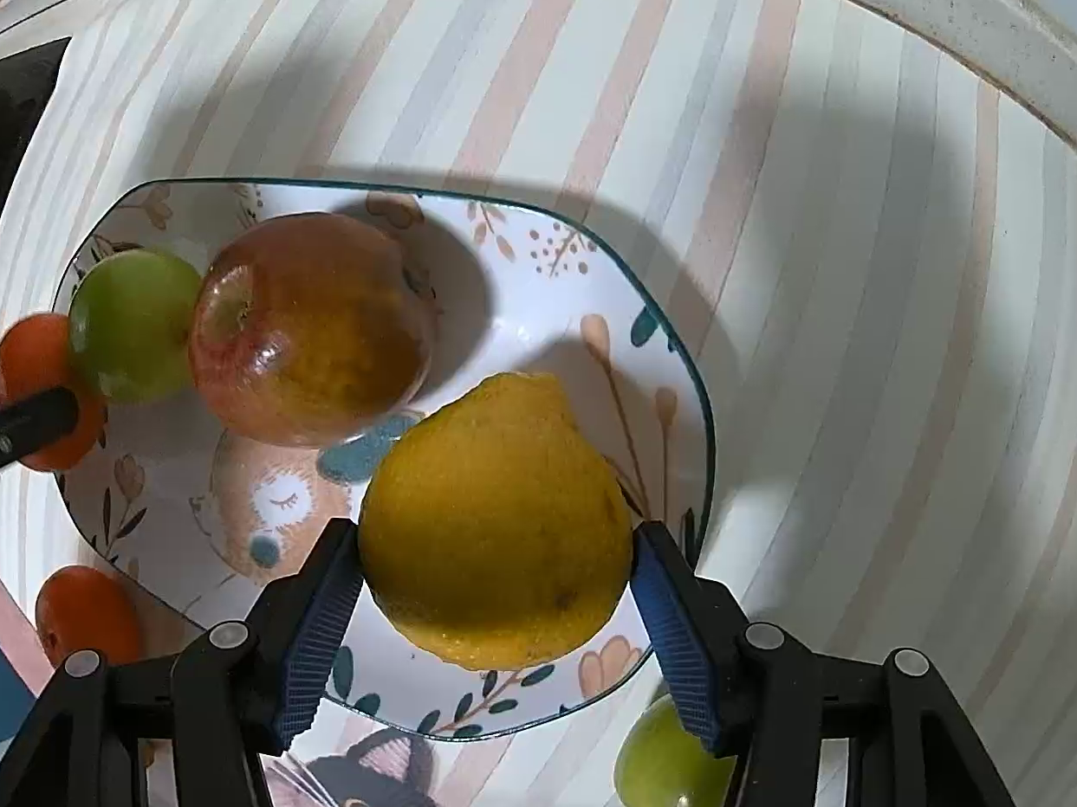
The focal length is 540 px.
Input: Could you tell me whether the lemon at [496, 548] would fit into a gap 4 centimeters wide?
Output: No
